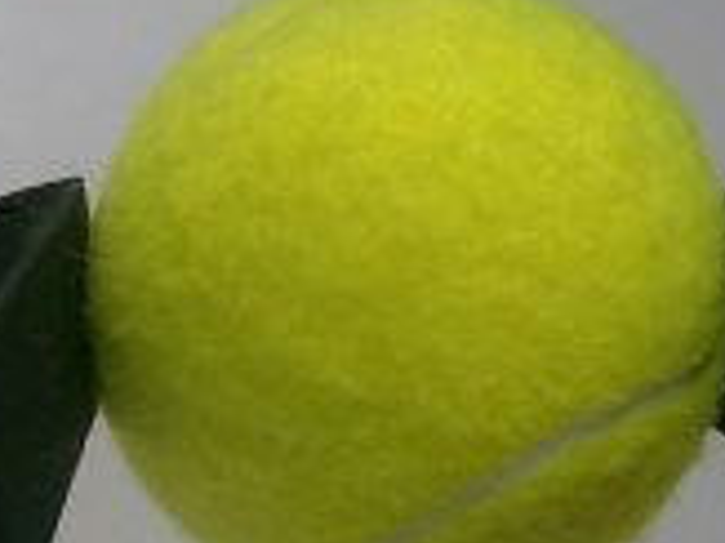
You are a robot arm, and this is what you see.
<question>what is distance of the spot at pixel <455, 202> to the camera
(A) 15.1 centimetres (B) 5.1 centimetres (C) 8.8 centimetres</question>
<answer>(C)</answer>
<question>what is distance of the spot at pixel <202, 460> to the camera
(A) 9.8 centimetres (B) 5.0 centimetres (C) 19.3 centimetres</question>
<answer>(A)</answer>
<question>what is distance of the spot at pixel <544, 131> to the camera
(A) 4.4 centimetres (B) 9.1 centimetres</question>
<answer>(B)</answer>
<question>what is distance of the spot at pixel <584, 260> to the camera
(A) 16.1 centimetres (B) 5.0 centimetres (C) 8.9 centimetres (D) 2.8 centimetres</question>
<answer>(C)</answer>
<question>what is distance of the spot at pixel <571, 77> to the camera
(A) 26.9 centimetres (B) 16.0 centimetres (C) 45.2 centimetres (D) 9.5 centimetres</question>
<answer>(D)</answer>
